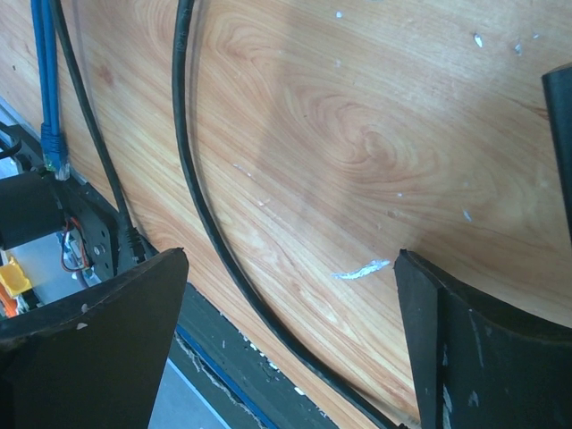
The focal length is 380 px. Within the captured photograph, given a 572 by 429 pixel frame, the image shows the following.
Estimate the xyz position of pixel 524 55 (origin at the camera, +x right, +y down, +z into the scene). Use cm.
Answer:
(6.5, -4.3, 10.0)

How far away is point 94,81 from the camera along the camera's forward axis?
0.884ft

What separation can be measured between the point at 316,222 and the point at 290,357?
3.91 inches

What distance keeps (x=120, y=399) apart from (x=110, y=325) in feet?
0.07

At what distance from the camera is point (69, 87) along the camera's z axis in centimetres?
30.1

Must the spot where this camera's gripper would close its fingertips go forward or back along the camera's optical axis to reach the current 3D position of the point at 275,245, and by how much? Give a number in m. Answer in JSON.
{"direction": "forward", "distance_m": 0.051}

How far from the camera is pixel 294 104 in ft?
0.52

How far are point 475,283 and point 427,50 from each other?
81 millimetres

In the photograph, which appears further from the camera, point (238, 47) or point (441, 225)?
point (238, 47)

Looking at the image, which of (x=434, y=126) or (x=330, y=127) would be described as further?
(x=330, y=127)

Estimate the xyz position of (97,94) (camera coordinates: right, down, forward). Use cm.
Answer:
(-13.2, -8.5, 27.4)

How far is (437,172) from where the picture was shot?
0.13 m

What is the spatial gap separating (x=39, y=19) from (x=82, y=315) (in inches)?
10.96

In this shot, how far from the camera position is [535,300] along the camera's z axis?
121 mm

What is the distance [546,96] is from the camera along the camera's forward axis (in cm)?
9.4

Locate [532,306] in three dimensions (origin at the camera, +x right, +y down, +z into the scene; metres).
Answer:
(0.081, 0.030, 0.123)

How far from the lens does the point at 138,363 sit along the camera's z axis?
10.9 cm

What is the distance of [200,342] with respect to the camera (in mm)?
310

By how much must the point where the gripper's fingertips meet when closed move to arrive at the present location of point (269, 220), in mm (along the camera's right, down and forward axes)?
(-9, -14, 48)

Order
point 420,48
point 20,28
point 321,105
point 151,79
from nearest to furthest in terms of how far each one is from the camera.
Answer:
point 420,48, point 321,105, point 151,79, point 20,28

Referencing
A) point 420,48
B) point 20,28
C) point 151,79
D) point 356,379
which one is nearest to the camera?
point 420,48

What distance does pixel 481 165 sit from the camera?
0.387 feet

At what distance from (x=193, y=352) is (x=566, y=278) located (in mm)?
277

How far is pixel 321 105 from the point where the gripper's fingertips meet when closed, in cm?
6.2

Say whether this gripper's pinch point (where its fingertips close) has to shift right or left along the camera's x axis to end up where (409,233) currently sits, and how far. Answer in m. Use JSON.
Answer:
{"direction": "right", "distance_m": 0.047}

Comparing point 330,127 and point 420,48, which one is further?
point 330,127

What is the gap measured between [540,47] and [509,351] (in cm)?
8.1
